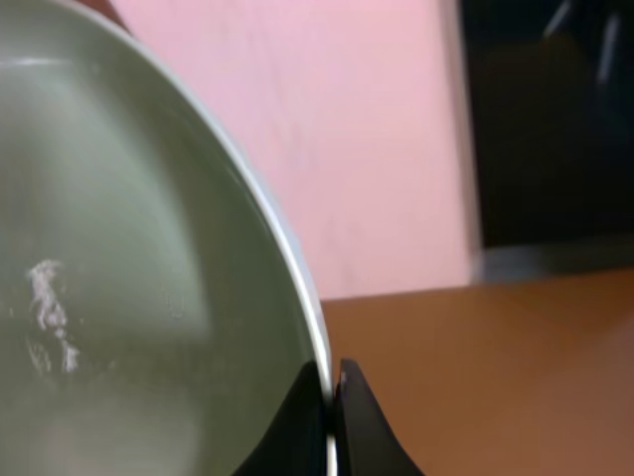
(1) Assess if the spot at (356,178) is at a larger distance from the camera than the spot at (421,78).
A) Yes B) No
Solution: A)
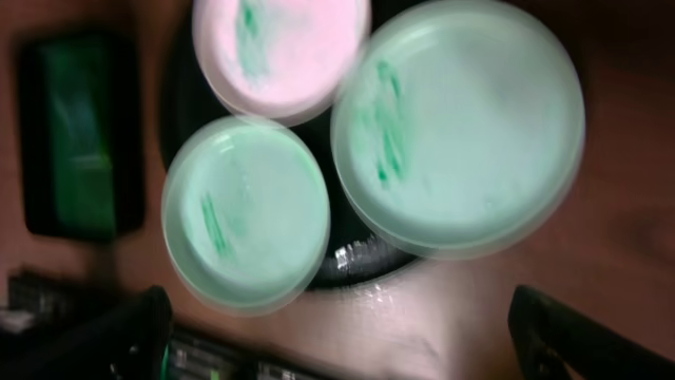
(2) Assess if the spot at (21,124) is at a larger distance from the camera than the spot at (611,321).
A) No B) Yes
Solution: B)
